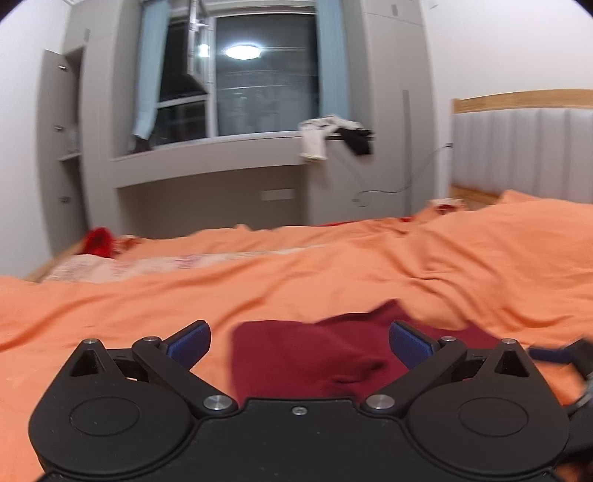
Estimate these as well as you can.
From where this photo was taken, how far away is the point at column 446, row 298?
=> 435 mm
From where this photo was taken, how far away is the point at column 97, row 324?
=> 423 mm
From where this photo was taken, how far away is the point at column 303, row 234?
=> 1253 mm
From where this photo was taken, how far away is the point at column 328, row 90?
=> 2047 mm
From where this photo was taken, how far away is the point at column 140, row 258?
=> 1041 mm
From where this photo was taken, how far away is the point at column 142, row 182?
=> 1657 mm
